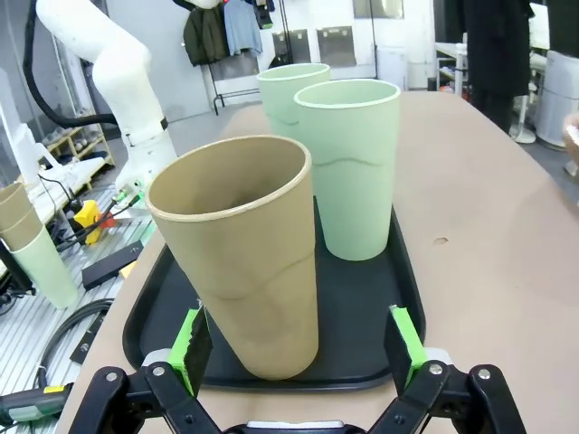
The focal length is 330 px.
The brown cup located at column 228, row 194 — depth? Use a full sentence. Seen from the camera, the brown cup located at column 228, row 194 lies at a depth of 21.1cm.
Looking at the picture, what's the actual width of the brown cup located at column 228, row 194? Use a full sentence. The width of the brown cup located at column 228, row 194 is 7.1cm.
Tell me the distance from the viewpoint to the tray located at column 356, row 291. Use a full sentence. The distance from the camera to the tray located at column 356, row 291 is 28.5cm.
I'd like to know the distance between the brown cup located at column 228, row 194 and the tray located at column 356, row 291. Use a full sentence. The straight-line distance between the brown cup located at column 228, row 194 and the tray located at column 356, row 291 is 14.7cm.
